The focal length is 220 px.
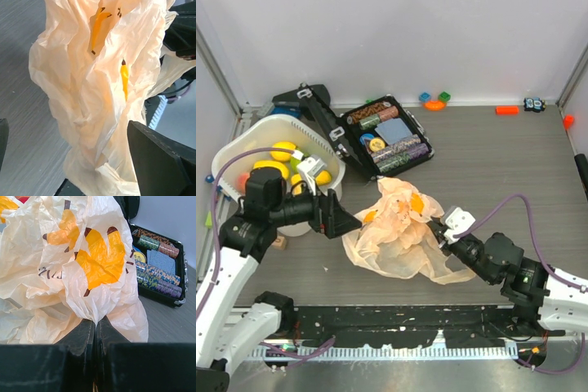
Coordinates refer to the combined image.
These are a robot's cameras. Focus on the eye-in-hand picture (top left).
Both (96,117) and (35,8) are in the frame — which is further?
(35,8)

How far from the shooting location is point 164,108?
2.018 feet

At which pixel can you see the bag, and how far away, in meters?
(94, 90), 0.152 meters

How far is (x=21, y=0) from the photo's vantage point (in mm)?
411

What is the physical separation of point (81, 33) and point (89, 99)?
5.1 cm

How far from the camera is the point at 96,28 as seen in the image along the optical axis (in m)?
0.174

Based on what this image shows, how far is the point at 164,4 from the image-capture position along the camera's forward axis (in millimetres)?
166

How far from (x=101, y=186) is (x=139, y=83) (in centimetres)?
8.6

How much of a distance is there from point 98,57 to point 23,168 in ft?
0.890

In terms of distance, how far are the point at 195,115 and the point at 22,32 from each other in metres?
0.557

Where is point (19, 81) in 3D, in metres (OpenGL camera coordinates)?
(-0.138, 0.029, -0.373)

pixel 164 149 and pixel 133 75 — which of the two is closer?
pixel 164 149

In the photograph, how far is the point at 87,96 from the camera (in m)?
0.155

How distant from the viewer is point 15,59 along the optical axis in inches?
14.86

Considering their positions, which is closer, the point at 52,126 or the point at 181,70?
the point at 181,70

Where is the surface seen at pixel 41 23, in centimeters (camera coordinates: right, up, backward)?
(-11.3, 14.9, -43.0)

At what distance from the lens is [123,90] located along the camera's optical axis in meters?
0.164

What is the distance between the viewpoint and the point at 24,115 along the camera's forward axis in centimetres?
36.6
